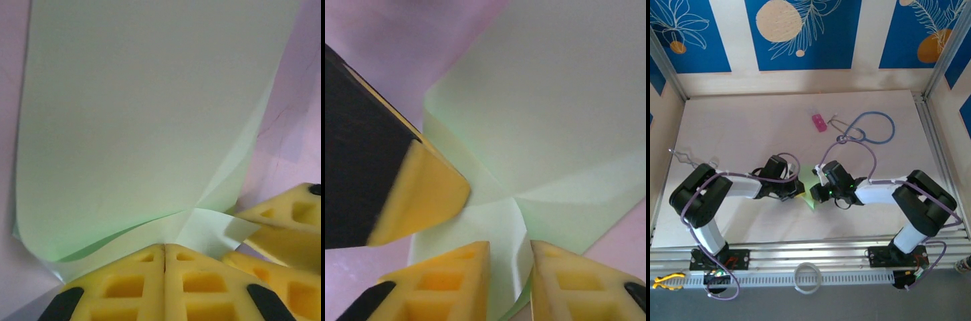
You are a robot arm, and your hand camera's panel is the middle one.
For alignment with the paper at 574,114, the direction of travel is right.
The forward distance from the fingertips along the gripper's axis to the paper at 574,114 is 30 millimetres.
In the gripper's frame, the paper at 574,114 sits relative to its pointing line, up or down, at 43 millimetres up.
